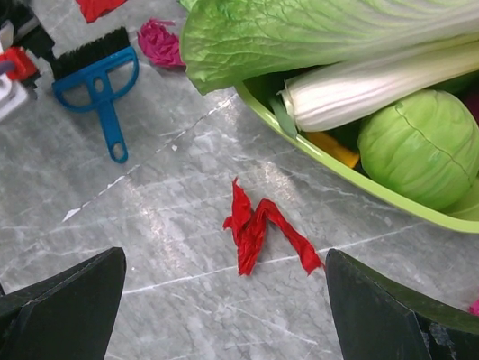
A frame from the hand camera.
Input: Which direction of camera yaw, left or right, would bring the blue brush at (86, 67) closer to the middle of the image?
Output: left
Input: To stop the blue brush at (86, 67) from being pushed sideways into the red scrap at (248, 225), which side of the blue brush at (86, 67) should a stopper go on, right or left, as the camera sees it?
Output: right
